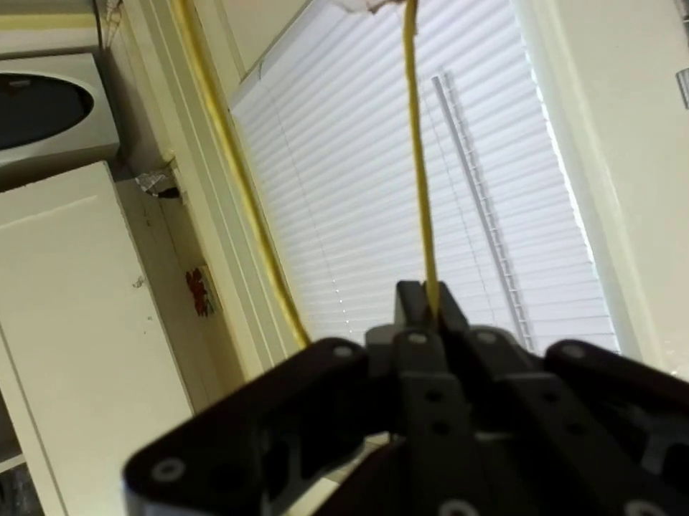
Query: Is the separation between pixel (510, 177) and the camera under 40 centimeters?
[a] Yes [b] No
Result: b
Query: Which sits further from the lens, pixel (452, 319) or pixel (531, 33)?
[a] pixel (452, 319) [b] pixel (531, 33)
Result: b
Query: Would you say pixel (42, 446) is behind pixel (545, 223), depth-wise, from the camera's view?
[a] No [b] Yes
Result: b
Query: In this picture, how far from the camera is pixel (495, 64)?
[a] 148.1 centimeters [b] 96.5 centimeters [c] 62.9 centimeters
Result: c
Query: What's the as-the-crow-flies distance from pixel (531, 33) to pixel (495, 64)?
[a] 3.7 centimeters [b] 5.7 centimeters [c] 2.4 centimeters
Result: b
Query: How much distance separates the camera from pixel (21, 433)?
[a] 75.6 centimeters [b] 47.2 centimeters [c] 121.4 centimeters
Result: c
